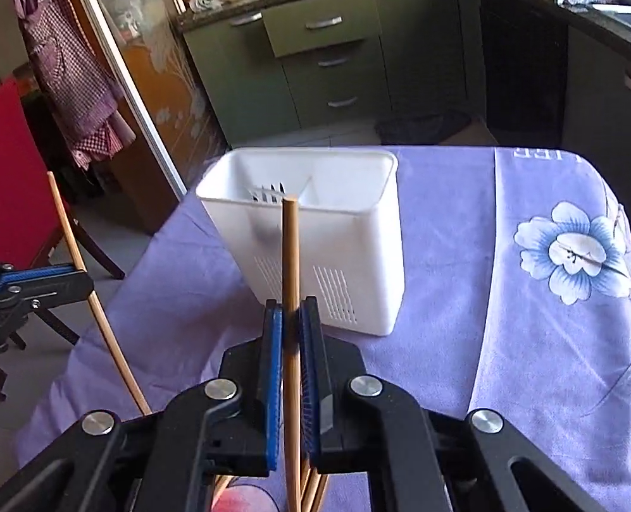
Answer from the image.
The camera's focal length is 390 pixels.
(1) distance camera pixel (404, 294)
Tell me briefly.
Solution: The camera is separated from pixel (404, 294) by 0.365 metres.
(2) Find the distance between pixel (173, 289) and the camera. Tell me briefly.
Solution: Pixel (173, 289) sits 0.439 metres from the camera.
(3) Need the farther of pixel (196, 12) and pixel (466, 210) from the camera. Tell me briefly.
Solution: For pixel (196, 12) versus pixel (466, 210), the deeper object is pixel (196, 12).
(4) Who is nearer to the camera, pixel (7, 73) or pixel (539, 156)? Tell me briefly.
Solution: Pixel (7, 73) and pixel (539, 156) differ in depth, and the closer of them is pixel (539, 156).
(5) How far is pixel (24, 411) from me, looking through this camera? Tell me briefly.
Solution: Relative to the camera, pixel (24, 411) sits at a depth of 1.169 metres.
